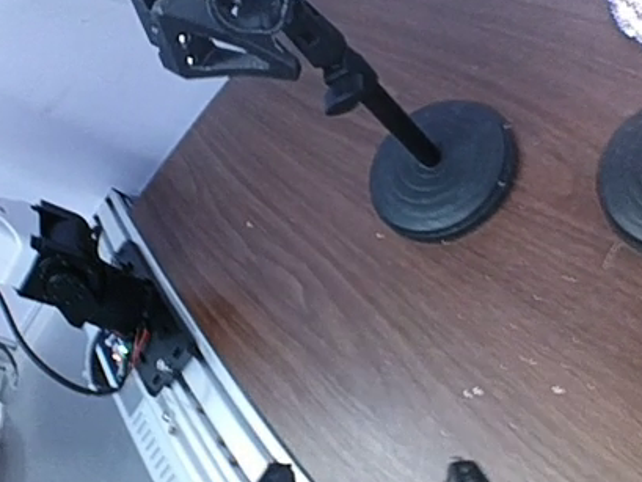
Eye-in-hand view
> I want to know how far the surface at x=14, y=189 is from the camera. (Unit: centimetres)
60 centimetres
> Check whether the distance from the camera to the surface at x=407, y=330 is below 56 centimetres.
Yes
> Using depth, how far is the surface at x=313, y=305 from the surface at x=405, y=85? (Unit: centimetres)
20 centimetres
